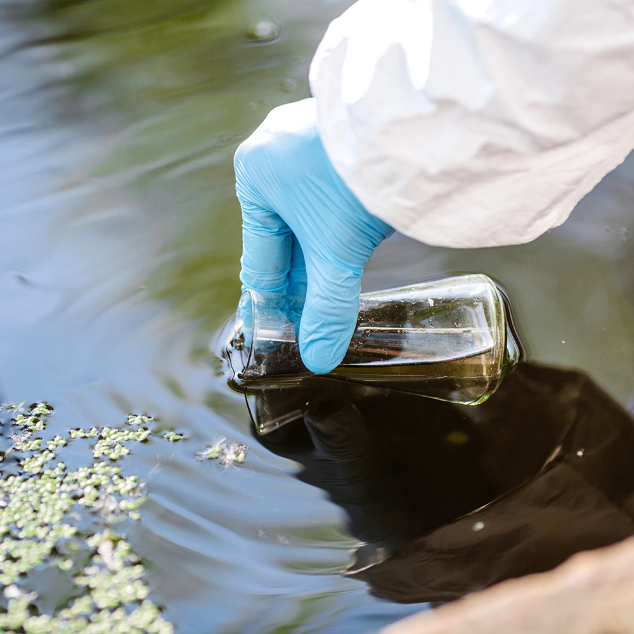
Relative to the camera, the aquatic plant debris at [224, 452] sits at a depth of 41.8 centimeters.
In the real world, the longest dimension of the aquatic plant debris at [224, 452] is about 2.4 centimeters.
The camera is separated from the blue nitrile glove by 41.4 centimeters.
